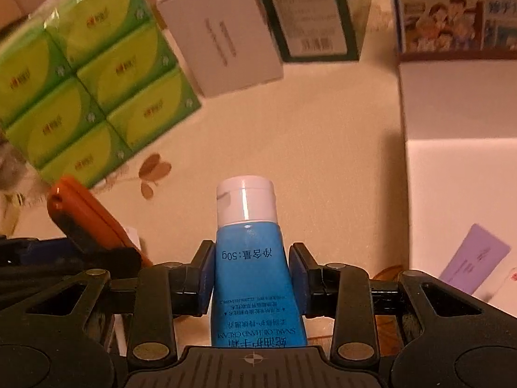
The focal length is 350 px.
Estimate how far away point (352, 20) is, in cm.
46.4
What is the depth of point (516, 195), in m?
0.281
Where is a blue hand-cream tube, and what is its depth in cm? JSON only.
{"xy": [254, 310], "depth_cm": 11.6}
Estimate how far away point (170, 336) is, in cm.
6.3
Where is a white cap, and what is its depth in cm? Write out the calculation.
Position in the image: (244, 198)
Endpoints: (217, 202), (275, 198)
Apparent size = √((275 - 217)² + (202 - 198)²) = 58 px
Physical size ≈ 2.4 cm
Depth = focal length × physical size / apparent size = 350 × 2.4 / 58 = 14.5 cm
